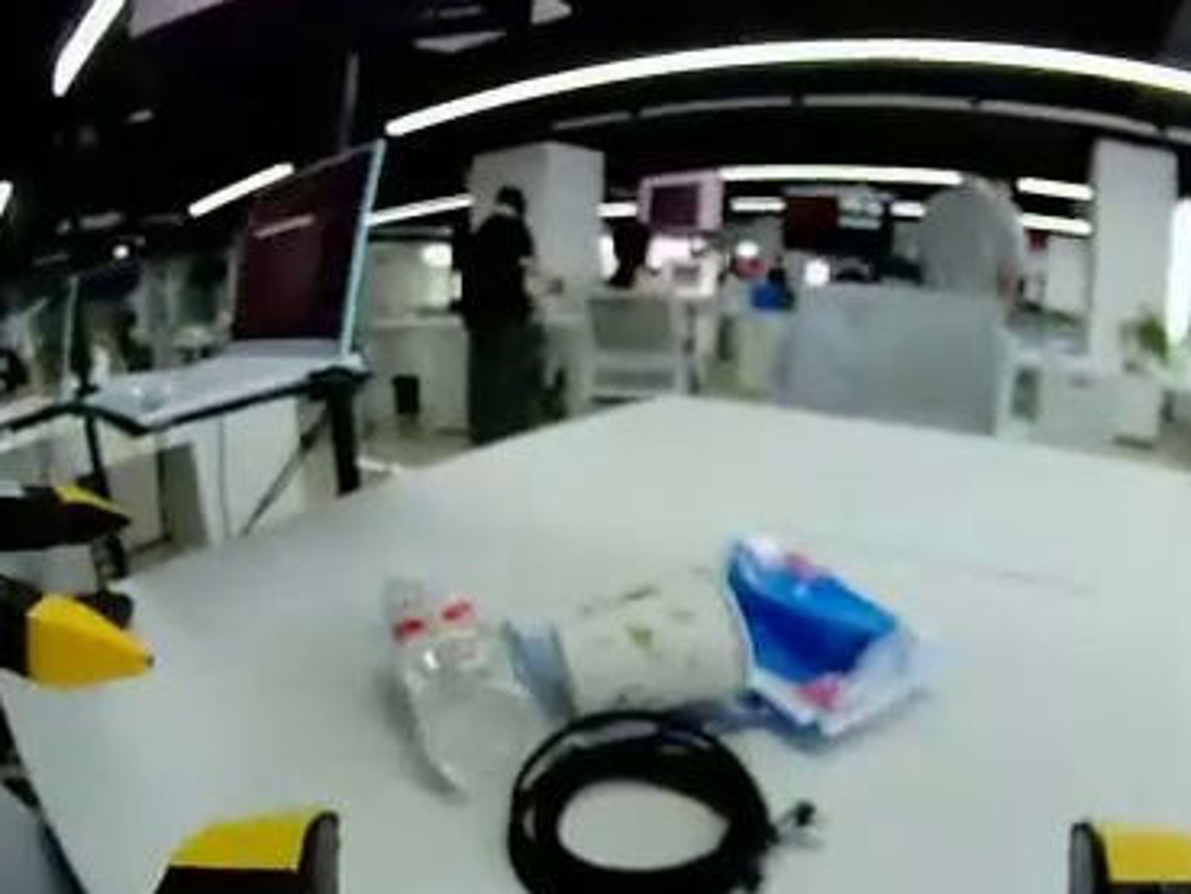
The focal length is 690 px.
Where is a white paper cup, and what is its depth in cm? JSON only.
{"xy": [666, 643], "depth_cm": 30.7}
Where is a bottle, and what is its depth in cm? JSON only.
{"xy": [479, 721], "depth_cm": 29.4}
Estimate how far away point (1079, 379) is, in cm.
266.5
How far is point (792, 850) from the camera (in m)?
0.260
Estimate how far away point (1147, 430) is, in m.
4.140
